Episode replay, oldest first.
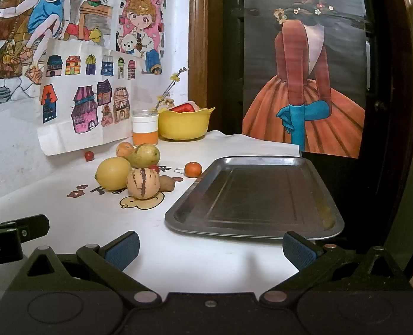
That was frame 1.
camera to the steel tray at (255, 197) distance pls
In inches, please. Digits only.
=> 12.6
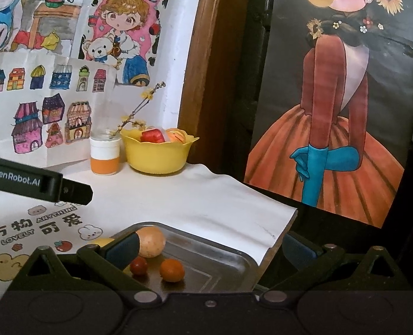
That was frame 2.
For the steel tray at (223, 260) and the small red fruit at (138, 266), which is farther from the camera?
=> steel tray
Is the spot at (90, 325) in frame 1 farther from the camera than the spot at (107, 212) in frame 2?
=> No
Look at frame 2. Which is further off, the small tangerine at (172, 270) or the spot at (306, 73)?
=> spot at (306, 73)
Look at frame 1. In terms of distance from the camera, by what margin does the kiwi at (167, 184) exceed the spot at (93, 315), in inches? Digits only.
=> 11.7
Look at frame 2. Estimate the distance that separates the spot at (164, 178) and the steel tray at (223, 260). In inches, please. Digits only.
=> 12.9
